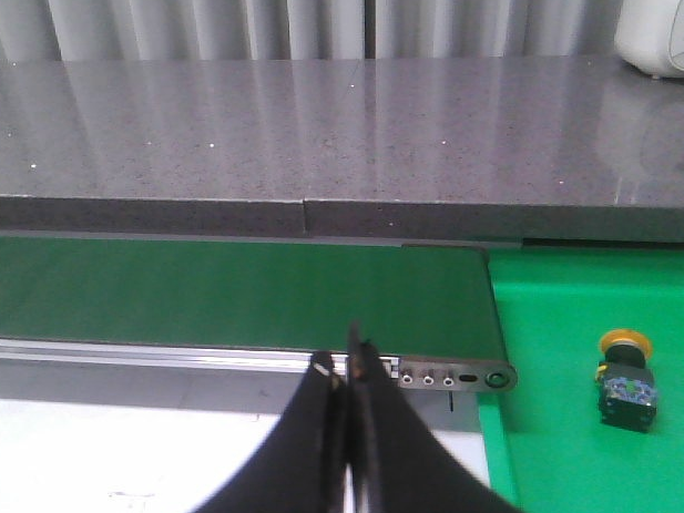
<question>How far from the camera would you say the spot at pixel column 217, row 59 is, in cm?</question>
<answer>110.3</answer>
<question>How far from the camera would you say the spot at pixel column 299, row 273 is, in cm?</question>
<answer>48.5</answer>
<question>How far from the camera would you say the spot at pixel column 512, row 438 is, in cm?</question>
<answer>41.5</answer>
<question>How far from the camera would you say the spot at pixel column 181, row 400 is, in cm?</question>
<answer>45.8</answer>
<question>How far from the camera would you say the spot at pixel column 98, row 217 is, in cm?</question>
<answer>58.8</answer>
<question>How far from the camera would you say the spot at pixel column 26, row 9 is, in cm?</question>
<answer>109.4</answer>
